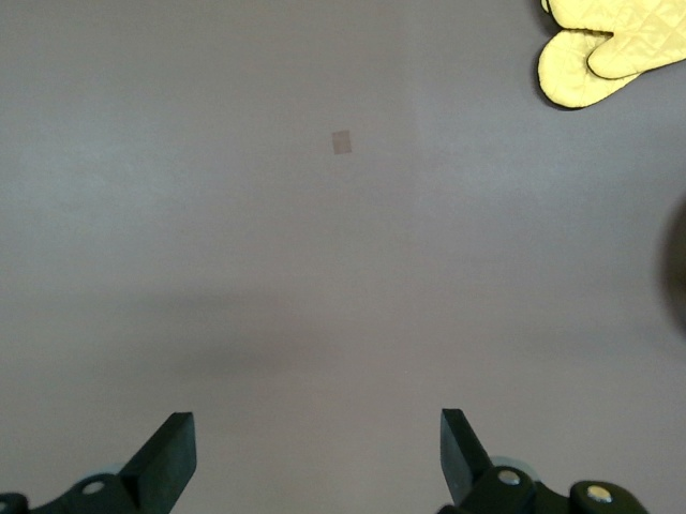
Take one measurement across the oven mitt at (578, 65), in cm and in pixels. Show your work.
Physical size: about 9.9 cm
Edges: (557, 35), (602, 98)
Apparent size = sqrt((602 - 557)^2 + (98 - 35)^2) = 77 px
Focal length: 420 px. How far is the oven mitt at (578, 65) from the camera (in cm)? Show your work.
Distance = focal length * physical size / apparent size = 420 * 9.9 / 77 = 54.0 cm
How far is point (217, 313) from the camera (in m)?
0.586
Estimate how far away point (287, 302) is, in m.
0.581
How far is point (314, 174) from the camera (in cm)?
56.0
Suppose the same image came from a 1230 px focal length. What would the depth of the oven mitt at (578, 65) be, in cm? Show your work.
Distance = focal length * physical size / apparent size = 1230 * 9.9 / 77 = 158.1 cm
